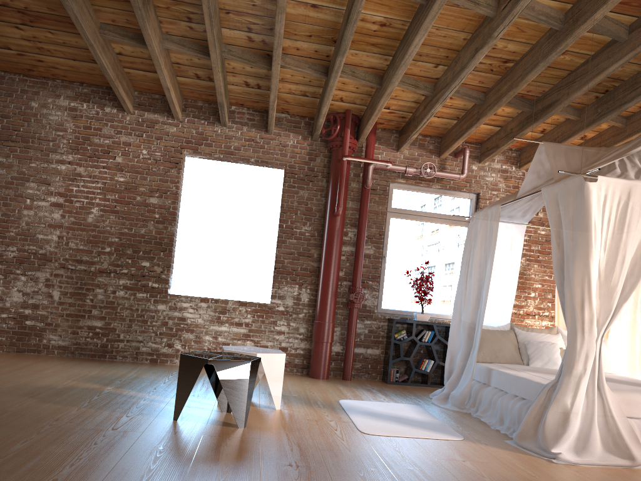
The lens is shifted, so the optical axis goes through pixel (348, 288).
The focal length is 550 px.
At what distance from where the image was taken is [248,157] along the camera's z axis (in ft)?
23.5

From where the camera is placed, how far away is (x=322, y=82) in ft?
20.4

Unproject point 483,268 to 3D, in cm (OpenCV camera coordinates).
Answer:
(143, -21, 581)

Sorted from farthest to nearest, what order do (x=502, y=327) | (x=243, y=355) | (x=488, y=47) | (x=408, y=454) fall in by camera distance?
(x=502, y=327)
(x=488, y=47)
(x=243, y=355)
(x=408, y=454)

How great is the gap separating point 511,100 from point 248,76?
295 cm

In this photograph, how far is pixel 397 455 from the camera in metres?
3.67

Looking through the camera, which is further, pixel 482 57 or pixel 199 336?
pixel 199 336

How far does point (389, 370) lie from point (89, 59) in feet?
16.7

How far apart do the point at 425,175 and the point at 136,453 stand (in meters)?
5.17

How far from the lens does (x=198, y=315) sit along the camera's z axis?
23.0 feet

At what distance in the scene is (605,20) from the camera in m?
4.53

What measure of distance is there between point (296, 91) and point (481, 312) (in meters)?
3.35

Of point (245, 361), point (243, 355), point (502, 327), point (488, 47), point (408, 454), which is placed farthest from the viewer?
point (502, 327)

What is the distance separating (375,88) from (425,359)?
134 inches

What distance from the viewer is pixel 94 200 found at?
6844 mm

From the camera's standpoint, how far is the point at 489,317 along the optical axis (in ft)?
20.6

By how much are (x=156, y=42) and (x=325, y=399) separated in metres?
3.79

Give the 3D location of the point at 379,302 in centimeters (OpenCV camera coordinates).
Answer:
(43, 20, 748)

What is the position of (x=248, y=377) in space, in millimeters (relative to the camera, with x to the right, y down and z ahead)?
(-717, 651, 4010)

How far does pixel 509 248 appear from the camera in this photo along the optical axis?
636cm

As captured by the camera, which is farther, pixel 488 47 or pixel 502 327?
pixel 502 327

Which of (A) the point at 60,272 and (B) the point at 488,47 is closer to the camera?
(B) the point at 488,47

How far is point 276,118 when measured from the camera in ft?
23.7
